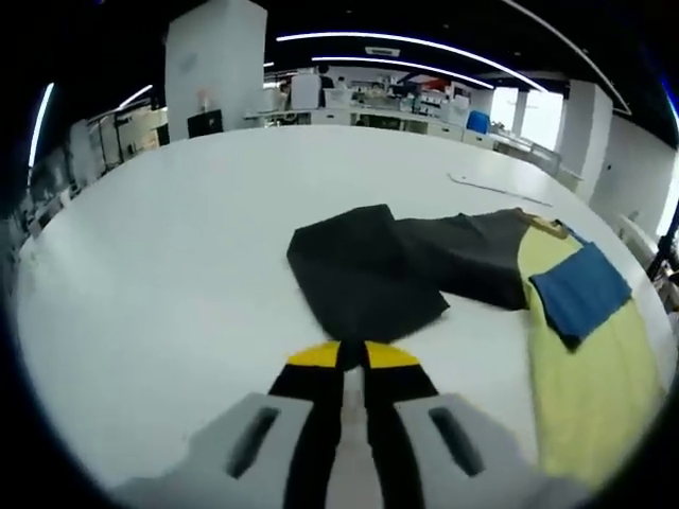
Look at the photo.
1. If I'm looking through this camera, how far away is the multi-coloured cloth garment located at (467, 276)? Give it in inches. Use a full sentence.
The multi-coloured cloth garment located at (467, 276) has a depth from the camera of 6.8 in.
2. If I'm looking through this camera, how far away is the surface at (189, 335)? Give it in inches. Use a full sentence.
The surface at (189, 335) has a depth from the camera of 4.8 in.
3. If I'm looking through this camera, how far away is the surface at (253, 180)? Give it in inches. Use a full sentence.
The surface at (253, 180) has a depth from the camera of 13.4 in.
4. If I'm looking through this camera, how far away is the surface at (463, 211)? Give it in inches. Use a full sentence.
The surface at (463, 211) has a depth from the camera of 11.4 in.
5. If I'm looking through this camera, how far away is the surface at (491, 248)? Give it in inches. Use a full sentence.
The surface at (491, 248) has a depth from the camera of 8.4 in.
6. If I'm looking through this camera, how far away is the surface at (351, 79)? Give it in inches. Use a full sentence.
The surface at (351, 79) has a depth from the camera of 190.4 in.
